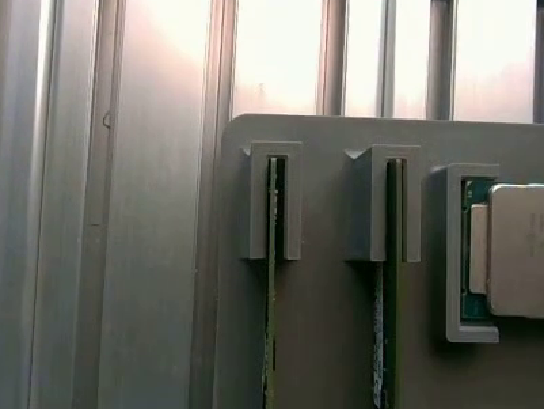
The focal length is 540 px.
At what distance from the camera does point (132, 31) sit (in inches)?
7.52

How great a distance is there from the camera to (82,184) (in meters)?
0.18

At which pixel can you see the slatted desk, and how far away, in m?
(14, 250), 0.179 m

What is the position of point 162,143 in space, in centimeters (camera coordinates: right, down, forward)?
(-3.9, -2.1, 18.8)

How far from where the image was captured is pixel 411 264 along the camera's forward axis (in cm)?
18.4

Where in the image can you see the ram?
(272, 303)

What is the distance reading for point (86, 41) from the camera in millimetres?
189

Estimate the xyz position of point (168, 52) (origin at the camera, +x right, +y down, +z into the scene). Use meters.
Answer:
(-0.037, -0.054, 0.192)

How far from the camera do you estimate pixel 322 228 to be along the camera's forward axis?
184 mm

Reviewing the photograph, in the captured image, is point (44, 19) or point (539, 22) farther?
point (539, 22)

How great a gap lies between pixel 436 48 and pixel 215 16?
8.2 cm

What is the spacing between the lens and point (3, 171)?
0.18 m

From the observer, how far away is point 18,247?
7.07 inches

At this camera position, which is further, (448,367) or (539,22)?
(539,22)

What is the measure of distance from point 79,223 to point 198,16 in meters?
0.09

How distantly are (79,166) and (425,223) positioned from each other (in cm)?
12.1

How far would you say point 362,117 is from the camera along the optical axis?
19.0 cm

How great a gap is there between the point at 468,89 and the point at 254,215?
9.7 centimetres
